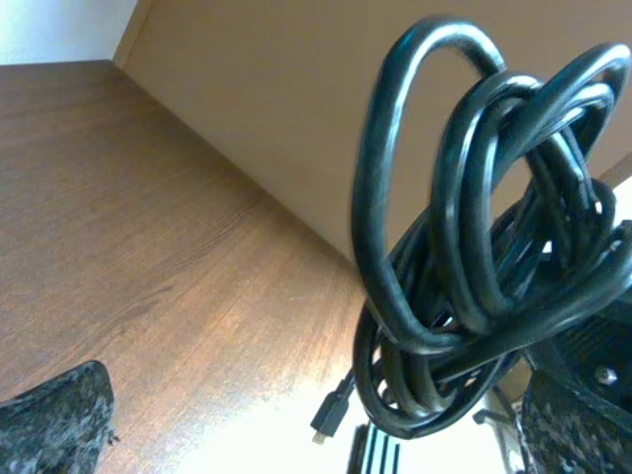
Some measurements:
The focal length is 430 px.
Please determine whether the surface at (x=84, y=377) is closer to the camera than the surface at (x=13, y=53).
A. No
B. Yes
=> B.
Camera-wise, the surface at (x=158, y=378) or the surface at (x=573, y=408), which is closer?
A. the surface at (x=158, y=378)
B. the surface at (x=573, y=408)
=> B.
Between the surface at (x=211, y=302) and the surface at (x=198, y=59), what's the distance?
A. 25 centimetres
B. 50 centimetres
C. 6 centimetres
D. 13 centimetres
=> B.
